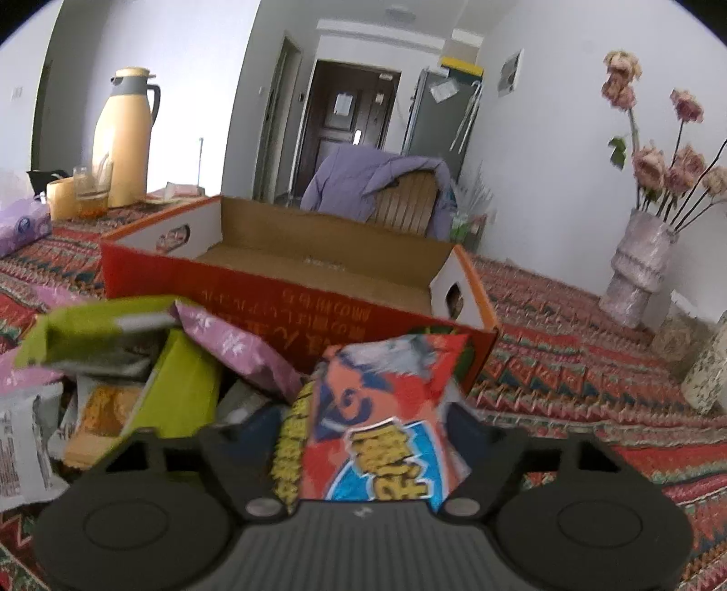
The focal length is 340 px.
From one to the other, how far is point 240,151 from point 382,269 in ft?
9.50

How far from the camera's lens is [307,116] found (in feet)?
12.96

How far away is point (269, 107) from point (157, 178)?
4.690 feet

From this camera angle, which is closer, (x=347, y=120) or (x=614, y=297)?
(x=614, y=297)

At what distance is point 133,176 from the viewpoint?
1.723 ft

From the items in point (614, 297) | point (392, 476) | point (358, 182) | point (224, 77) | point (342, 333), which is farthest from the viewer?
point (224, 77)

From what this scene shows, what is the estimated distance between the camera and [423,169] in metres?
1.11

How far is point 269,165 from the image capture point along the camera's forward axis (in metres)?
3.53

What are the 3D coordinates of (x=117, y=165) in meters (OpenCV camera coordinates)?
(-0.497, -0.327, 0.485)

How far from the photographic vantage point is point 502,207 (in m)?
1.67

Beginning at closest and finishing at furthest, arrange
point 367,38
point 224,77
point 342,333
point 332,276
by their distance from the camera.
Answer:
point 342,333, point 332,276, point 224,77, point 367,38

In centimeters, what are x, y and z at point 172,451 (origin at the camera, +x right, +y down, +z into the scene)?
(-4.9, 3.1, 7.2)

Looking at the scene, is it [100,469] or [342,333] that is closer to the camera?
[100,469]

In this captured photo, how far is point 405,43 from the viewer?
10.386 feet

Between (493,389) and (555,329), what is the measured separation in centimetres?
22.5

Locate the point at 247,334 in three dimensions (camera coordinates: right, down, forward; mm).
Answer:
(-65, 3, 180)

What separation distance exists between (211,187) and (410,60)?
3.20 metres

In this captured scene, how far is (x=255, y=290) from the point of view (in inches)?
8.49

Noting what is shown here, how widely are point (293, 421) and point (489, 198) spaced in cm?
210.7

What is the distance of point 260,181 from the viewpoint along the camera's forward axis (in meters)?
3.37

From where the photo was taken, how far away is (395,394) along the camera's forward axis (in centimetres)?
13.5

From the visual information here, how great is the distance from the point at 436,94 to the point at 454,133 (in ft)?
1.30

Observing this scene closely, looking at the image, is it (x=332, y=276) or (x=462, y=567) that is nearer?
(x=462, y=567)
